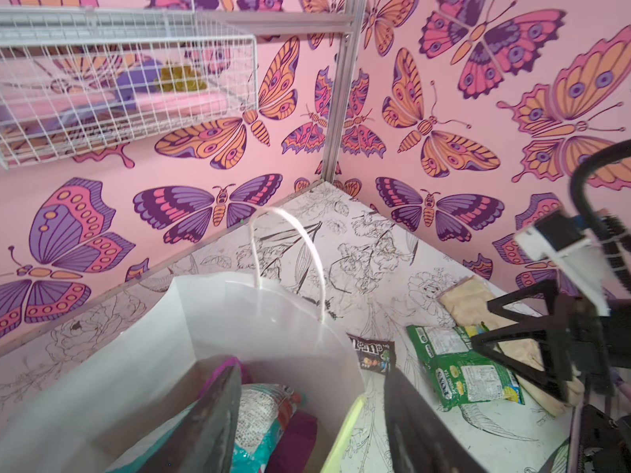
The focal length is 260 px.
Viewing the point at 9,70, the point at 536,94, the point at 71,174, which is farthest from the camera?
the point at 536,94

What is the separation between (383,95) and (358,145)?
0.15m

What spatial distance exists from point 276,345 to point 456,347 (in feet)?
1.19

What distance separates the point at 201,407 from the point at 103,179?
0.49 metres

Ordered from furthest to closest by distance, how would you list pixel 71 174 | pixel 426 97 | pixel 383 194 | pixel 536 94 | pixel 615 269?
pixel 383 194, pixel 426 97, pixel 536 94, pixel 71 174, pixel 615 269

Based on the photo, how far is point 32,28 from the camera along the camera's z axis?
0.28 metres

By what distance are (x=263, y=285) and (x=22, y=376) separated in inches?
17.41

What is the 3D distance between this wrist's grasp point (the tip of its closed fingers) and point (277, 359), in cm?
20.0

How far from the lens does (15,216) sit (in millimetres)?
368

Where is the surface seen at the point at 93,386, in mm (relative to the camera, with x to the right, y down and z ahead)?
(-164, 103, 195)

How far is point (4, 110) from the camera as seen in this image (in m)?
0.23

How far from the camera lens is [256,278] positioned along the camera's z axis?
244 millimetres

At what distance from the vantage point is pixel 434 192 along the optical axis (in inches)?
27.63

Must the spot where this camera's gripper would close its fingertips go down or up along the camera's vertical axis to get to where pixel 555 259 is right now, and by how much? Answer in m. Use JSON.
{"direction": "up", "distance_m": 0.028}

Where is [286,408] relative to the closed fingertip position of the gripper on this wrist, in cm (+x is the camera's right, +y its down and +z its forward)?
(-2.5, 9.3, 14.0)

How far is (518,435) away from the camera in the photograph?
421 millimetres

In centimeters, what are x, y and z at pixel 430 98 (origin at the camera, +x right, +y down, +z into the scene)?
(26.6, -30.1, 61.1)

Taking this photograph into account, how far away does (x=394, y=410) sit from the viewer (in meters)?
0.08

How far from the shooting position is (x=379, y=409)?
424mm

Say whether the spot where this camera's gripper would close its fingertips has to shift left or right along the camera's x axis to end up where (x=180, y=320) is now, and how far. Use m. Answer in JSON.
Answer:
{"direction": "left", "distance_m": 0.128}

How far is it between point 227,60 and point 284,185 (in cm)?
34.5

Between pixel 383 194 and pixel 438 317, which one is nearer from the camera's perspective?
pixel 438 317

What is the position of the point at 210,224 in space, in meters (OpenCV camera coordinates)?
(-0.256, -0.029, 0.640)

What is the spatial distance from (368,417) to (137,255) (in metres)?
0.51

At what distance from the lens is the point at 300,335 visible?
9.63 inches

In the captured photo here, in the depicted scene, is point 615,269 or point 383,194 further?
point 383,194

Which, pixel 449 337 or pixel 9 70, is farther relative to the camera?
pixel 449 337
